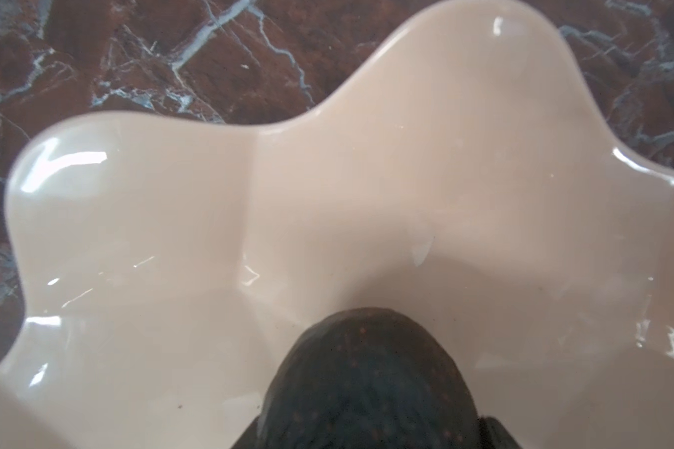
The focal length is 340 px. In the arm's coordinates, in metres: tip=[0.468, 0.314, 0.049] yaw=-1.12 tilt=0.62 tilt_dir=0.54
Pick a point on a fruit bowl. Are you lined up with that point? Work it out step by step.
Fruit bowl: at (165, 198)
Where the gripper would land if it went straight down: (367, 430)
Offset right in the picture: about -0.050 m
Offset up in the picture: about 0.058 m
Picture right, in the arm's axes = (cos(yaw), sin(yaw)) = (cos(-1.12), sin(-1.12)) = (0.436, -0.900)
Picture up, in the arm's axes = (-sin(yaw), cos(yaw)) = (0.900, 0.436)
Move = offset right * picture right + offset up * picture up = -0.050 * (0.436, -0.900) + 0.058 * (0.900, 0.436) = (0.030, 0.070) m
Target = tip + move = (0.468, 0.314) + (0.030, 0.070) = (0.498, 0.384) m
Length of the move = sqrt(0.030^2 + 0.070^2) = 0.076 m
Lined up (within 0.02 m)? 0.076 >= 0.02, so no
